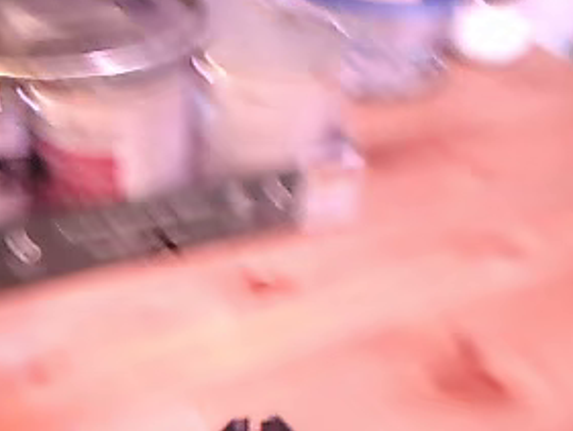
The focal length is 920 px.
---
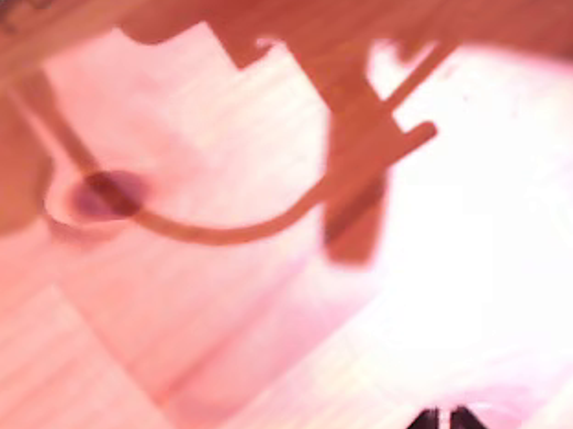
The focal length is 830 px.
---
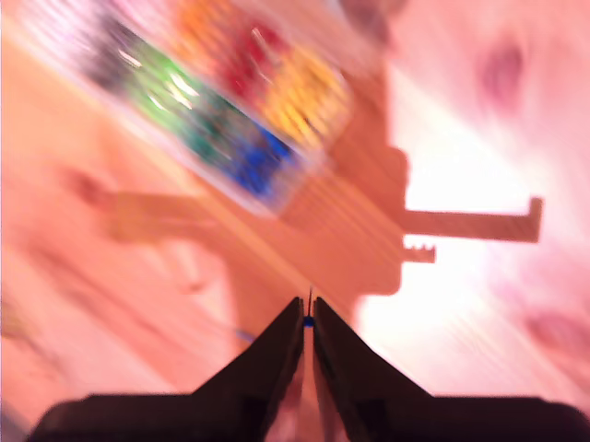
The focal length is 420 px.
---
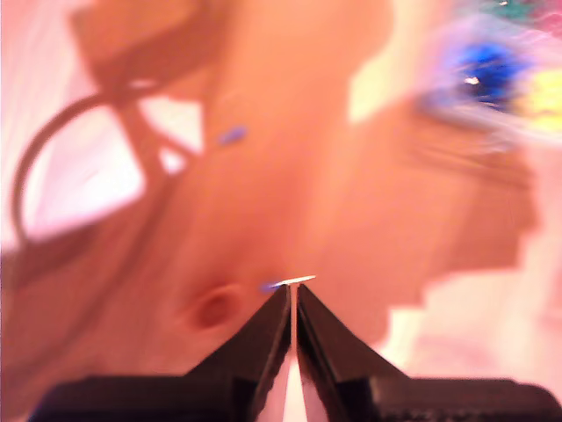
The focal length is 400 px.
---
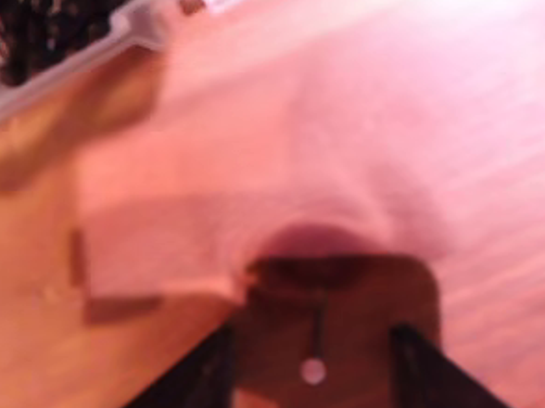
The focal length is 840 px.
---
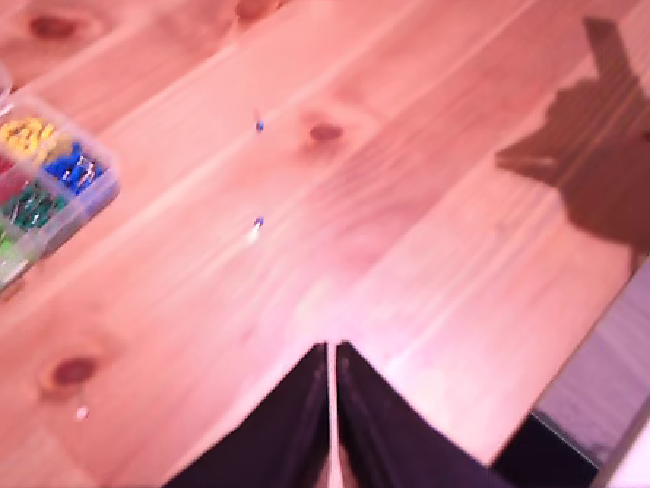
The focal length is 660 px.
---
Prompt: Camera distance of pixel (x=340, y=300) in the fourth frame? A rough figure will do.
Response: 15 centimetres or so.

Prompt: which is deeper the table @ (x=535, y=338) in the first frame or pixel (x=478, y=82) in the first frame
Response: Probably pixel (x=478, y=82) in the first frame.

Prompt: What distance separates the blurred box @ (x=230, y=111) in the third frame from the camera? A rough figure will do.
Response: I'd estimate 17 centimetres.

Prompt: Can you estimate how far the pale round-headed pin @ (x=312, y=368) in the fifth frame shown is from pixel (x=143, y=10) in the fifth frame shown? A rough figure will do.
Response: Estimated: 6 centimetres.

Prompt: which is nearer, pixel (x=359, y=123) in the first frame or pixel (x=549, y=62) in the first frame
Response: Pixel (x=359, y=123) in the first frame is closer.

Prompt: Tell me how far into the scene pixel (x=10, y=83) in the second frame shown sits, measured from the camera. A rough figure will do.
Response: Its depth is about 20 centimetres.

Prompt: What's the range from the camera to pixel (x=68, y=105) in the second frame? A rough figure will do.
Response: Estimated at 19 centimetres.

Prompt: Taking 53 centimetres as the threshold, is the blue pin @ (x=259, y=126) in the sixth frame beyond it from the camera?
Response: nope

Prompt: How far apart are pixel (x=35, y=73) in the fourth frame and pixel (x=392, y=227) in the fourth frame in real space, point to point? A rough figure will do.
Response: It's about 13 centimetres.

